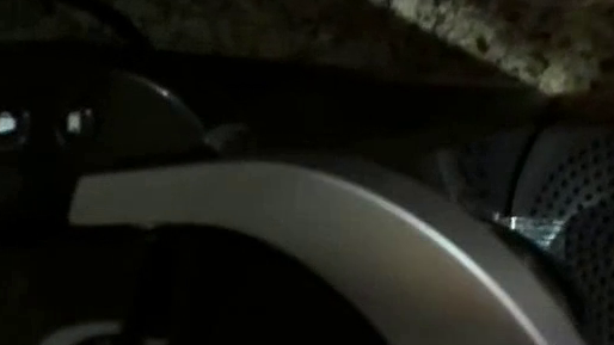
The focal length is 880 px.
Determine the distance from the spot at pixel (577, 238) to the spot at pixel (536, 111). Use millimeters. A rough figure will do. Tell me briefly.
Somewhere around 65 millimetres.
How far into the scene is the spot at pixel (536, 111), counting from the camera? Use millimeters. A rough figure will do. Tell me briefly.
Maybe 430 millimetres.
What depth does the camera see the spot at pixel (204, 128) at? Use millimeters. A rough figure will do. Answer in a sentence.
That's 221 millimetres.
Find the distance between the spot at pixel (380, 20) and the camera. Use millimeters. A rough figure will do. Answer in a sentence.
The spot at pixel (380, 20) sits about 496 millimetres away.
